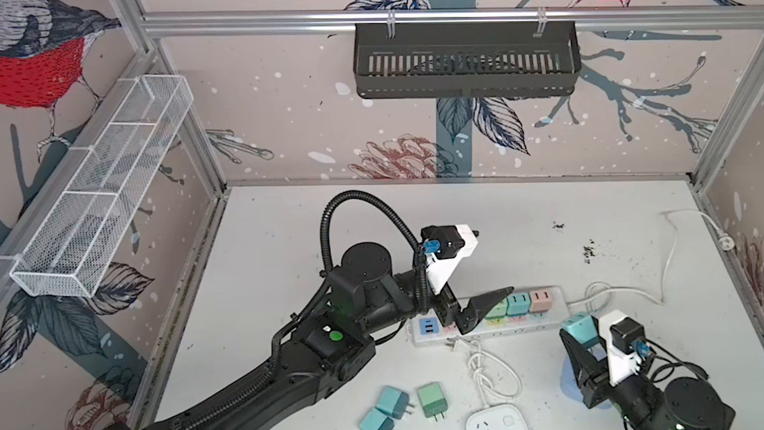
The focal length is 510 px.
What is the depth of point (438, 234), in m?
0.681
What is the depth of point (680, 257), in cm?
106.0
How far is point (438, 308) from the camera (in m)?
0.669
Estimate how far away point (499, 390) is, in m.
0.900
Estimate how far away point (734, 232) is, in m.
1.141
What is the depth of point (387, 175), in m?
1.271
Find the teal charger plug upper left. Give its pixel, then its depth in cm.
(394, 401), 86.5 cm
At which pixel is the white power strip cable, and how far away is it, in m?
(727, 243), 1.144 m
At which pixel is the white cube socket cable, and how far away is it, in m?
(492, 373), 0.923 m
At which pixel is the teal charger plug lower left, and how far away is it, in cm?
(378, 426), 83.8 cm
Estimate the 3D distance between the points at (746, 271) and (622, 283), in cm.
30.5
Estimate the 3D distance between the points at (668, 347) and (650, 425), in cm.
39.5
